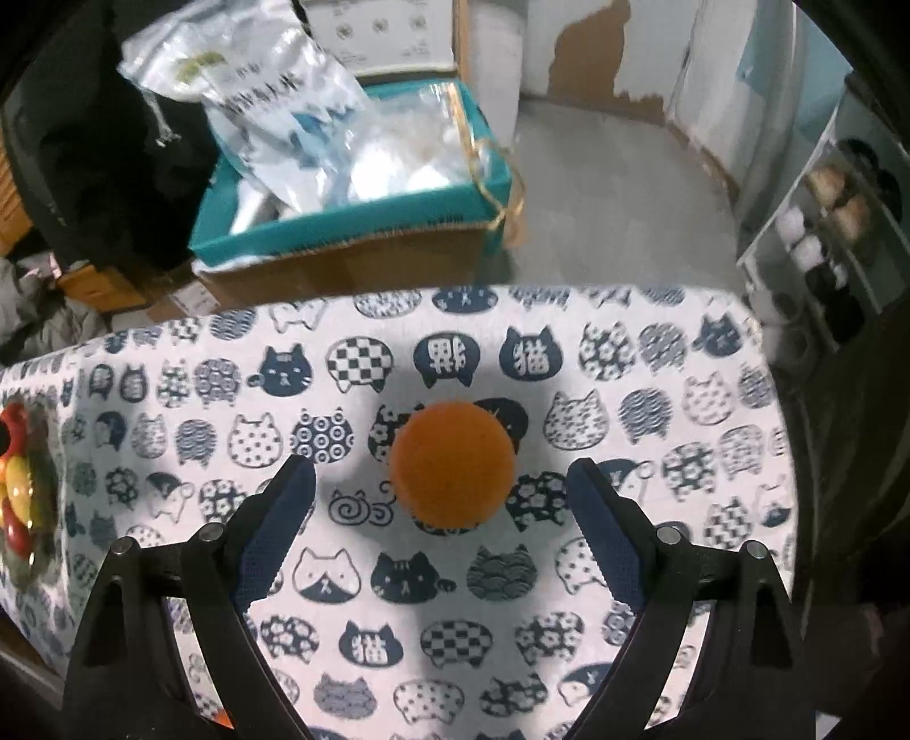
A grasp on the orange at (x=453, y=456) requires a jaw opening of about 6 cm.
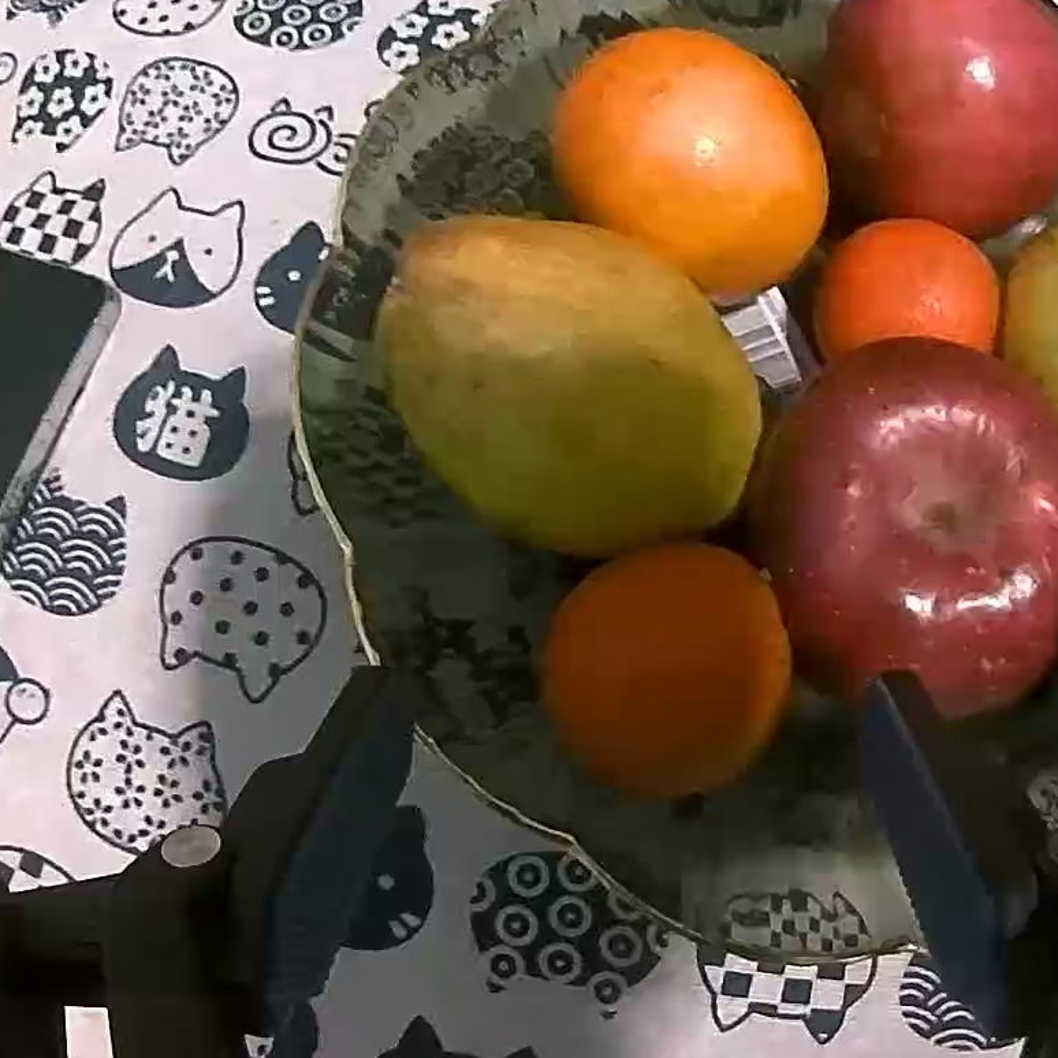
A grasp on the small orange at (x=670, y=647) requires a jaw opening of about 4 cm.
